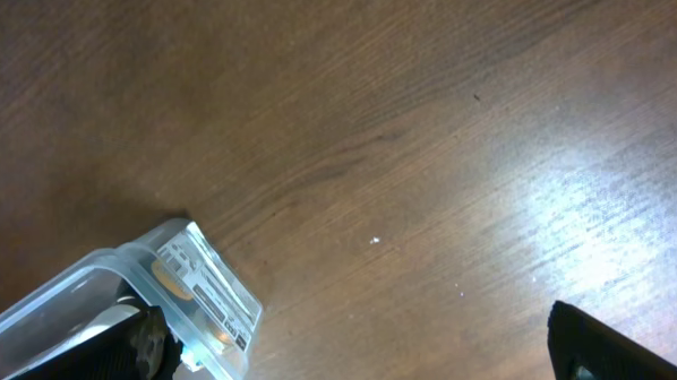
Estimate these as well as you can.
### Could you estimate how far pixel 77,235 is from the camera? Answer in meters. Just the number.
0.306

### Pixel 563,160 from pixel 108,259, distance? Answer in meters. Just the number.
0.309

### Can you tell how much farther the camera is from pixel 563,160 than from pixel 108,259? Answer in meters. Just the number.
0.067

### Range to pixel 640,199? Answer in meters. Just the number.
0.275

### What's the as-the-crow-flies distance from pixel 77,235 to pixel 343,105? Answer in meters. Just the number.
0.245

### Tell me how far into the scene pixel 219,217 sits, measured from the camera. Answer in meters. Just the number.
0.296

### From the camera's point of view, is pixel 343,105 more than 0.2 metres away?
Yes

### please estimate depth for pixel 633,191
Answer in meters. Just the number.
0.274

